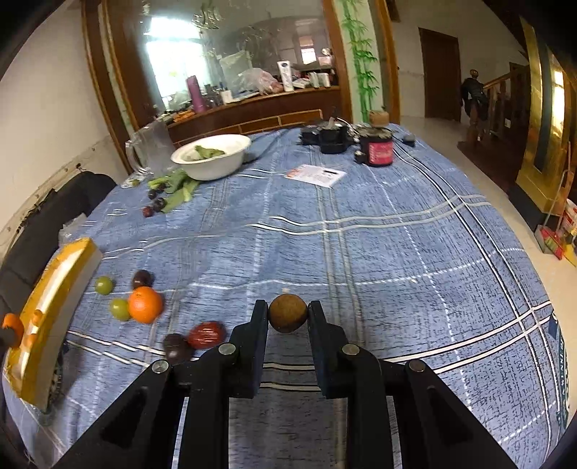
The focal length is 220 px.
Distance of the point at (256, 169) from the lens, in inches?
Approximately 14.9 in.
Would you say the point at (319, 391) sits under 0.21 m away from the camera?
yes
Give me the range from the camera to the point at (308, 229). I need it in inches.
That's 9.2 in.
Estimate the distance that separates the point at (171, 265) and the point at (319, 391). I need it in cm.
Close to 19.9 cm.
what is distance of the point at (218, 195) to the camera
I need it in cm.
The depth is 32.9 cm.
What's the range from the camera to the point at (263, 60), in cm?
86.2 cm or so.
